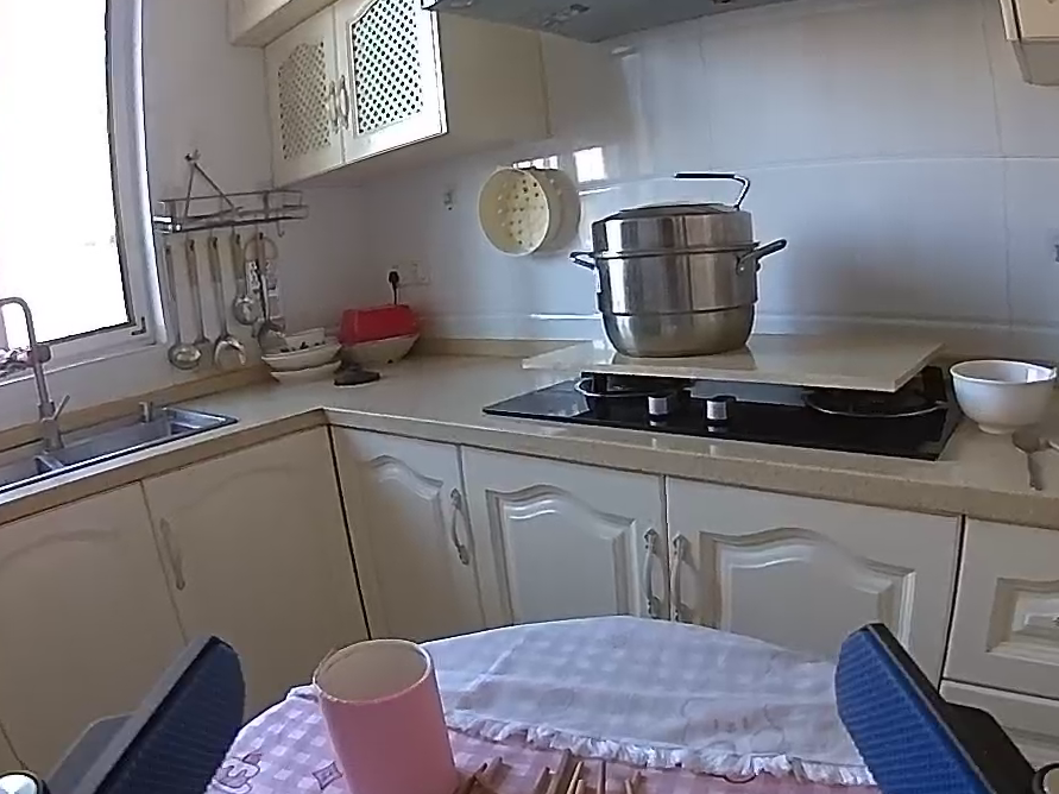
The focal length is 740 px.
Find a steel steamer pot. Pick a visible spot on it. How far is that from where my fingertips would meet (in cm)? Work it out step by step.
Where the fingertips would meet: at (550, 631), depth: about 12.9 cm
Steel steamer pot: at (675, 279), depth: about 114.8 cm
Forward = object depth - fingertip depth = 114.8 - 12.9 = 101.9 cm
Right of the fingertips: about 20.9 cm
Down from the fingertips: about -27.4 cm
Straight-line distance = sqrt(forward^2 + right^2 + down^2) = sqrt(101.9^2 + 20.9^2 + (-27.4)^2) = 107.6 cm
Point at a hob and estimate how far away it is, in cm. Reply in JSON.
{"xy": [726, 408], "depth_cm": 102.2}
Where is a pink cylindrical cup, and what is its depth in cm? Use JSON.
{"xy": [385, 728], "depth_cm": 42.9}
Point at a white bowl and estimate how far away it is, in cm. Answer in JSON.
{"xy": [1000, 392], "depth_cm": 80.8}
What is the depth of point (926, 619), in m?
0.775
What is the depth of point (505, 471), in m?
1.189
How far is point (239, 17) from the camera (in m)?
1.679
